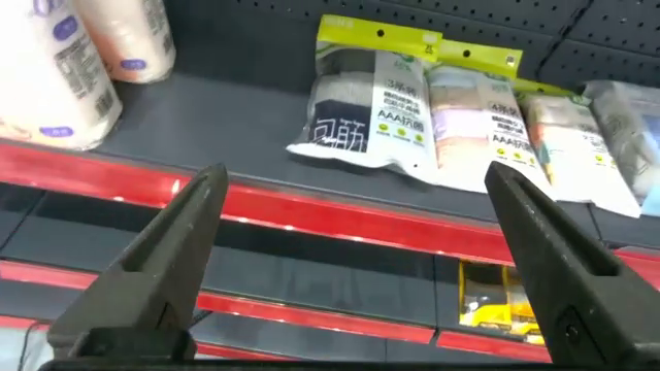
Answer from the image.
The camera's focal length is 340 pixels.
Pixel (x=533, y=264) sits 0.094 meters from the camera.
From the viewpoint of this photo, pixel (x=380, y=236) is 0.355 meters away.
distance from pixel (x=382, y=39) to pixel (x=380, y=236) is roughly 0.266 meters
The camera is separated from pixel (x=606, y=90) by 0.423 meters.
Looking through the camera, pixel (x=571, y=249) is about 0.084 meters away.
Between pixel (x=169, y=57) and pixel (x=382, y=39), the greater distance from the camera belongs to pixel (x=382, y=39).
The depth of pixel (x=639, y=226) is 0.349 meters.
